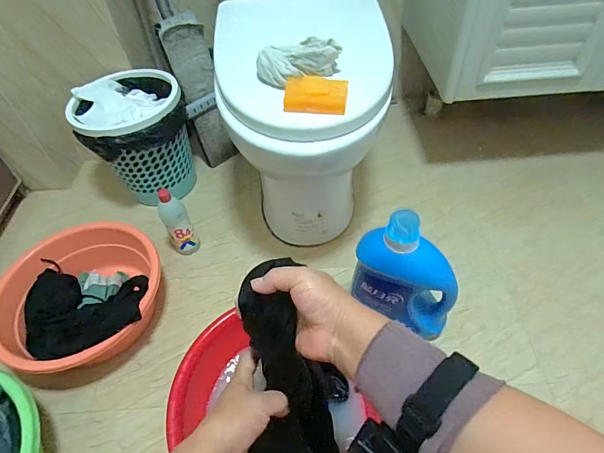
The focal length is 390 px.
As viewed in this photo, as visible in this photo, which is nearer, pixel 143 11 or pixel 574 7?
pixel 574 7

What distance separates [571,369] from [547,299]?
14.4 centimetres

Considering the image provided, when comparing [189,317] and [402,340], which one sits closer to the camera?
[402,340]

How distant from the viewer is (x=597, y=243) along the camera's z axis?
2.952ft

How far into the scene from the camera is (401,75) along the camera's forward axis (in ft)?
3.954

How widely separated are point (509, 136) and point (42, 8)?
1.263 meters

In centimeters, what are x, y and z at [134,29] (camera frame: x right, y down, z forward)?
(-44.1, -52.1, 101.1)

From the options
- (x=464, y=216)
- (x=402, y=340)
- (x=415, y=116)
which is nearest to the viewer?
(x=402, y=340)

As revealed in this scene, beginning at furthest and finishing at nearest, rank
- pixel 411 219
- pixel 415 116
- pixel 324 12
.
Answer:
1. pixel 415 116
2. pixel 324 12
3. pixel 411 219

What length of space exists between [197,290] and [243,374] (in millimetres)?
512

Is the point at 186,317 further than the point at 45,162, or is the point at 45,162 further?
the point at 45,162

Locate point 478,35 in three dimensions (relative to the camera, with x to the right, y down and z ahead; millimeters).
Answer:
(346, -375, 758)

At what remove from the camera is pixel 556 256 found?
0.888m

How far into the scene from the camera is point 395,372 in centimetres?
29.8

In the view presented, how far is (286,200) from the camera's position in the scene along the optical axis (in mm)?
920

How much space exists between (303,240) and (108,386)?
503 mm

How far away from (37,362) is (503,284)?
946 millimetres

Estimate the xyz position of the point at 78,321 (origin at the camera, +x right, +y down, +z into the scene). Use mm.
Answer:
(-445, 189, 762)

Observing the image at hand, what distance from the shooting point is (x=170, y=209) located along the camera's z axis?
85.9 cm

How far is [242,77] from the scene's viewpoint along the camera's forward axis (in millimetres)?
729

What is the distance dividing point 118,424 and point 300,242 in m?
0.517

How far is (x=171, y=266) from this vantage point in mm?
939

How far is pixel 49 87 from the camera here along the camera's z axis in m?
1.026
